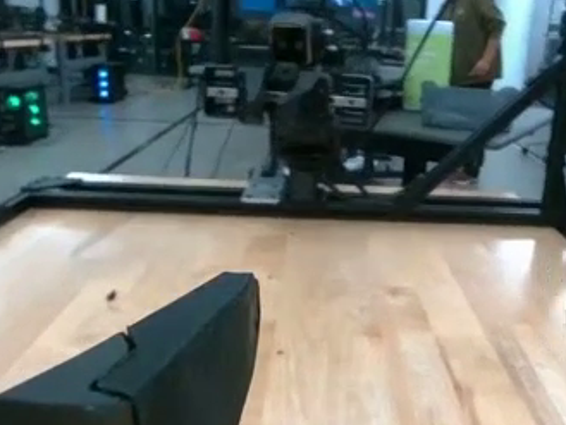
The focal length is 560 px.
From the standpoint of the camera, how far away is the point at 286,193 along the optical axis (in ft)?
2.577

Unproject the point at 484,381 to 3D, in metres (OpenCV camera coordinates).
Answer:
(0.154, 0.129, 0.413)

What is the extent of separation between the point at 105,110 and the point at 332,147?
4.747m

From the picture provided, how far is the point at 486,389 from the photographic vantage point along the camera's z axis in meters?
0.404

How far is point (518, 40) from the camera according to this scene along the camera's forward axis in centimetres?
436.7

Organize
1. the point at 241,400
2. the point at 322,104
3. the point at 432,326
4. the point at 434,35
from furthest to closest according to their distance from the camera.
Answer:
1. the point at 434,35
2. the point at 322,104
3. the point at 432,326
4. the point at 241,400

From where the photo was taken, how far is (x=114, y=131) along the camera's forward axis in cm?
465.1

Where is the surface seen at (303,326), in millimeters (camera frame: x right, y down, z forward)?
(20, 99, 495)

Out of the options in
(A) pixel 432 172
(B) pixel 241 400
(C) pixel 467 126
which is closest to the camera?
(B) pixel 241 400

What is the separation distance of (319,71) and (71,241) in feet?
1.132

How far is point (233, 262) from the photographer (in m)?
0.624

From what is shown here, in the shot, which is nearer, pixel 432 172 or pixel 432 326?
pixel 432 326

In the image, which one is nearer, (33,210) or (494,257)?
(494,257)

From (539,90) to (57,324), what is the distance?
61.4 centimetres

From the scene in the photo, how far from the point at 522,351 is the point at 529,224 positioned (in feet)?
1.138

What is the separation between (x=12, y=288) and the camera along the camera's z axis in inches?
22.22

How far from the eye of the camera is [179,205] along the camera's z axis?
30.64 inches

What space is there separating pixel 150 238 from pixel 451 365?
0.397 meters

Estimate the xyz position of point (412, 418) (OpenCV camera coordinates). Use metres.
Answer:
(0.088, 0.140, 0.375)

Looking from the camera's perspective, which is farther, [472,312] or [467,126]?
[467,126]

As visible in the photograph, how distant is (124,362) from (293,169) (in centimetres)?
70.7

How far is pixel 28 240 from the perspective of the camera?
678 mm

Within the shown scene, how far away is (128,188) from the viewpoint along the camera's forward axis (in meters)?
0.842
